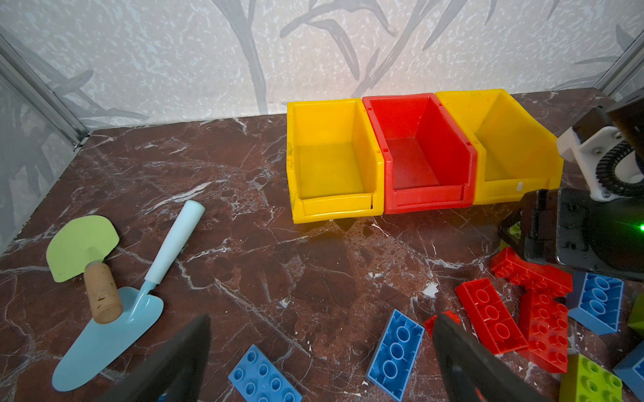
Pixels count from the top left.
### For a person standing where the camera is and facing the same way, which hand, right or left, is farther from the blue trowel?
right

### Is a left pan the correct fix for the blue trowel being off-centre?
yes

